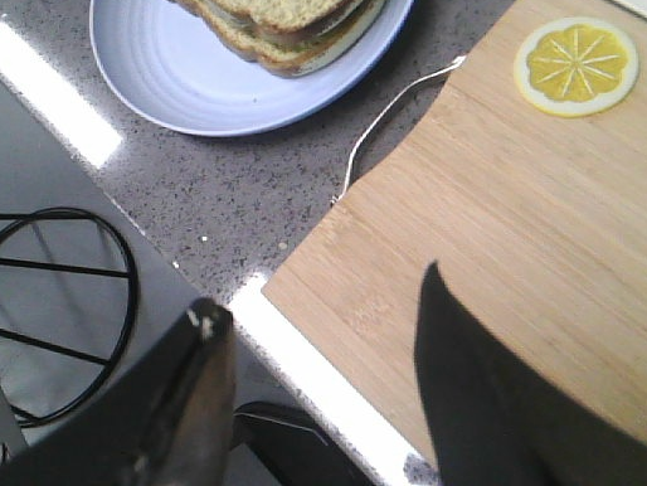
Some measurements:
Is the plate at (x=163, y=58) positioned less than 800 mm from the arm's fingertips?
Yep.
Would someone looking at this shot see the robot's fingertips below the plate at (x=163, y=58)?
Yep.
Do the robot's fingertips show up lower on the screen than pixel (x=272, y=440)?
Nope.
